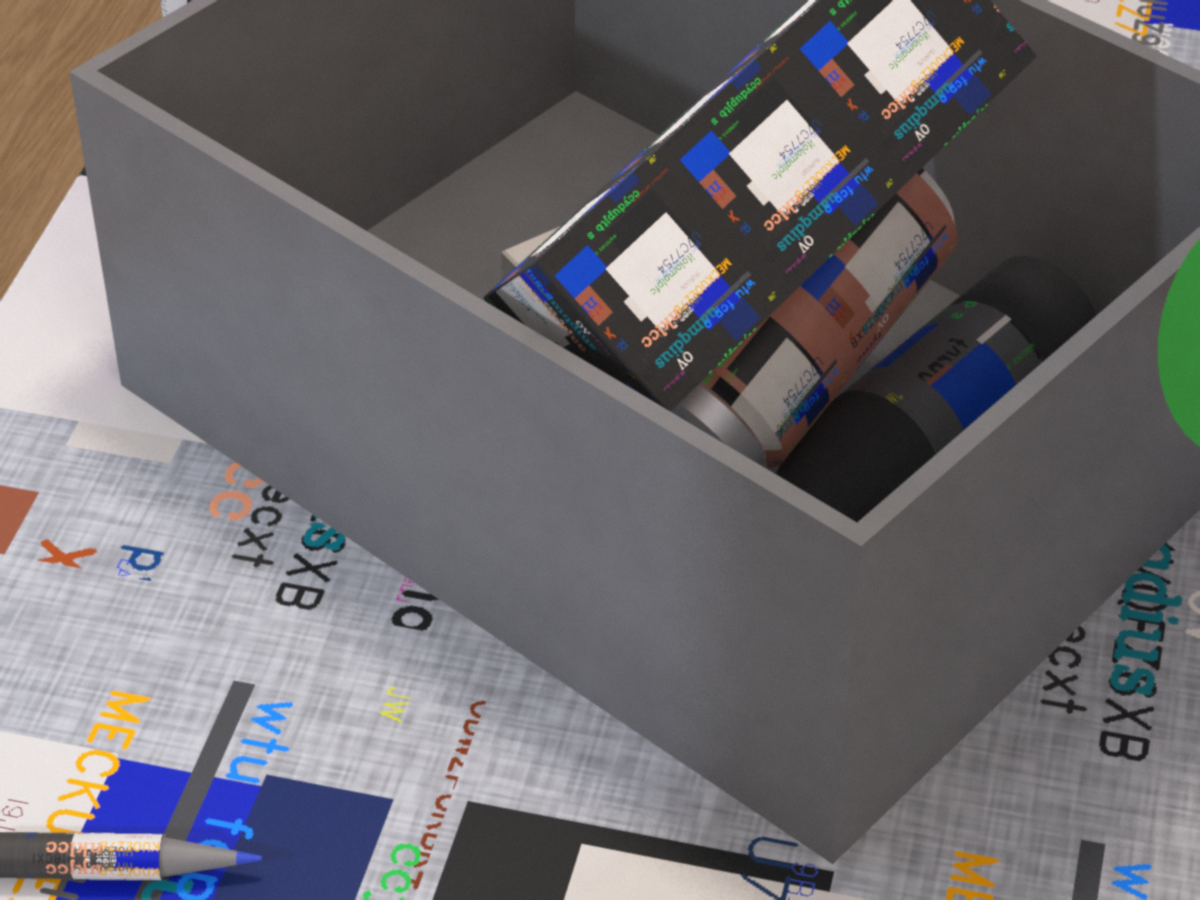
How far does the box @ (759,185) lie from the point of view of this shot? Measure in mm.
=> About 1012mm.
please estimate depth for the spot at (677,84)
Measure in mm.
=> About 1322mm.
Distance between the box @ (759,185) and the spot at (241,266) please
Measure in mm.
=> About 219mm.
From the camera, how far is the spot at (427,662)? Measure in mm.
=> About 1107mm.
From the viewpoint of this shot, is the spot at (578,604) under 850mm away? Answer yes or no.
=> No.
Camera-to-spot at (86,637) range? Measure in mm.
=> About 1117mm.
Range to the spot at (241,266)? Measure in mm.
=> About 1098mm.
